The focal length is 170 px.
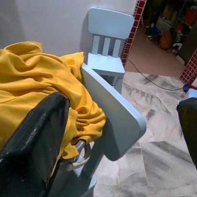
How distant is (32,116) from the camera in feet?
0.23

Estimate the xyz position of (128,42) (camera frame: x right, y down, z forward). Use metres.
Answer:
(0.262, -0.476, 1.414)

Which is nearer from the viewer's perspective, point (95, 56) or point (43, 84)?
point (43, 84)

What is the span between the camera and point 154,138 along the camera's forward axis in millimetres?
1179

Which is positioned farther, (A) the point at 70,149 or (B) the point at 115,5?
(B) the point at 115,5

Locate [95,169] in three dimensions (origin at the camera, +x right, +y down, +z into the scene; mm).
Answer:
(-12, 248, 591)

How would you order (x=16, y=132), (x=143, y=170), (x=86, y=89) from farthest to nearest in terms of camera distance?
(x=143, y=170)
(x=86, y=89)
(x=16, y=132)

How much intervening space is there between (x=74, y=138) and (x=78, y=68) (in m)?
0.23

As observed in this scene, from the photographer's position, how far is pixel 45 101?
84mm

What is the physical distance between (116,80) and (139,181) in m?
0.71

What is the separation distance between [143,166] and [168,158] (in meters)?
0.21

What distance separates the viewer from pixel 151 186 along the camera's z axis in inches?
36.62

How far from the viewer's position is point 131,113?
415 millimetres

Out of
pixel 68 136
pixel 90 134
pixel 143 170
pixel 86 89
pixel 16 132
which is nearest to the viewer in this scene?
pixel 16 132

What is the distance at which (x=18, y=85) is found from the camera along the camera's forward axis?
0.33 metres

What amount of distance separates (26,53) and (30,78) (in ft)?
0.30

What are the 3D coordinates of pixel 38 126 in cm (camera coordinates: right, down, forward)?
(-2.3, 1.1, 6.7)

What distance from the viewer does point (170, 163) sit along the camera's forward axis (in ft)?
3.46

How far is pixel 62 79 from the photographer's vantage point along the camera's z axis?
43.1 centimetres

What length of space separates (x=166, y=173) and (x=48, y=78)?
3.149 ft

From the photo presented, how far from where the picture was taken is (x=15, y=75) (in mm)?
345

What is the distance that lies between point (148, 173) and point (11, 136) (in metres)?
1.07

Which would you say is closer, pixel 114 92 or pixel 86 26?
pixel 114 92
